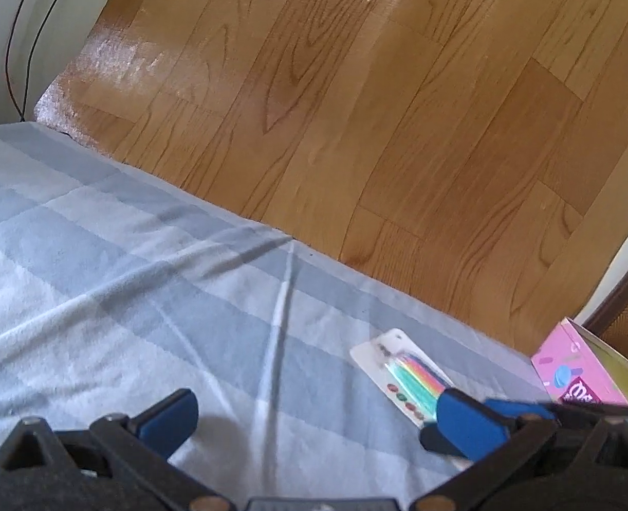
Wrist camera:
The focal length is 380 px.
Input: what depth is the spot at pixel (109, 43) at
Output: 36.3 cm
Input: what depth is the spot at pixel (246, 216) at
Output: 36.8 cm
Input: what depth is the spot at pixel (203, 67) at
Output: 37.6 cm
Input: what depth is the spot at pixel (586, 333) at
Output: 38.5 cm
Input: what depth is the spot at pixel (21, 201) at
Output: 20.3 cm
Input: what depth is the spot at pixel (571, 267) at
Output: 41.7 cm
